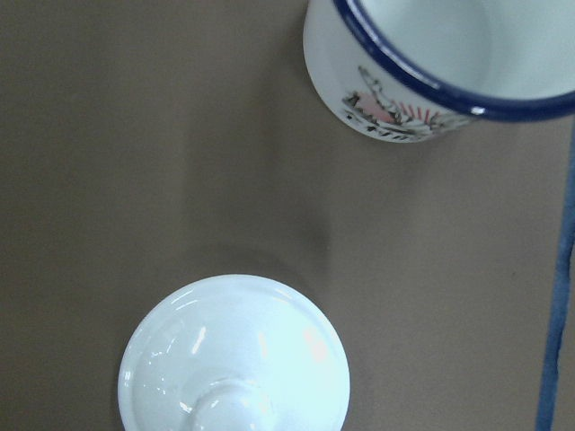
Operator: the depth at the surface at (481, 132)?
Robot: 21.3 centimeters
Operator: Camera-to-surface at (104, 171) range?
Robot: 20.1 centimeters
Operator: What's the length of the vector from the surface at (378, 227) to the surface at (540, 380)?
Robot: 12.0 centimeters
Operator: Is the camera more than 10 centimeters away from the surface at (306, 180)?
Robot: yes
